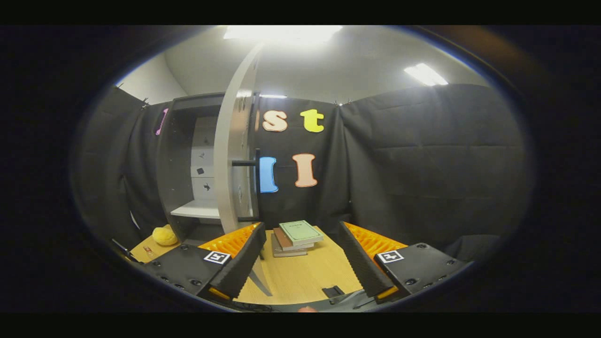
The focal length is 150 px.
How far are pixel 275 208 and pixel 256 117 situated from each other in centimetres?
75.8

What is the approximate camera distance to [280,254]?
0.629 m

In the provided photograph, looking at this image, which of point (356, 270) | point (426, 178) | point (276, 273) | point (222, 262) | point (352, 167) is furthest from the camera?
point (352, 167)

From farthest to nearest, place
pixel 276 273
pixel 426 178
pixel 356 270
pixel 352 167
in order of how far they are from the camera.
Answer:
pixel 352 167, pixel 426 178, pixel 276 273, pixel 356 270

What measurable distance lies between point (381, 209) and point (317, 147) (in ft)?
2.282

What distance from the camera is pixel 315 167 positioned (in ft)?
3.662

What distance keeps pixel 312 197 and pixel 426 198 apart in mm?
800

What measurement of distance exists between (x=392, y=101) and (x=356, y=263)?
1128 mm

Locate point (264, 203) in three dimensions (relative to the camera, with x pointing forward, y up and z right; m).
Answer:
(0.995, -0.240, -0.257)

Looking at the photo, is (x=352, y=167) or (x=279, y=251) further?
(x=352, y=167)

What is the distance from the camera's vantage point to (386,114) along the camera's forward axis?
84.3 cm

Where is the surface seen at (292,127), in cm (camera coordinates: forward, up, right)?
(106.9, 38.3, -6.7)

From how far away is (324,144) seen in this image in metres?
1.146

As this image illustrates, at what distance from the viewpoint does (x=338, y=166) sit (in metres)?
1.127

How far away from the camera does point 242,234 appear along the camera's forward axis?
123 mm

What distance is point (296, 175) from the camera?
1.067 metres

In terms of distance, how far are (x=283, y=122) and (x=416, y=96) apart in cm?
99.2

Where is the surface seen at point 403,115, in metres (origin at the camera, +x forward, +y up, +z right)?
(0.741, 0.420, 0.661)

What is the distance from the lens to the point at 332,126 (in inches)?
46.47

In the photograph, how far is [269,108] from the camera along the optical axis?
1008 mm

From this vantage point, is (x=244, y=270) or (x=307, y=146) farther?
(x=307, y=146)

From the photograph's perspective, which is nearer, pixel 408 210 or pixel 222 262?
pixel 222 262

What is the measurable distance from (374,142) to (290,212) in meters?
0.828
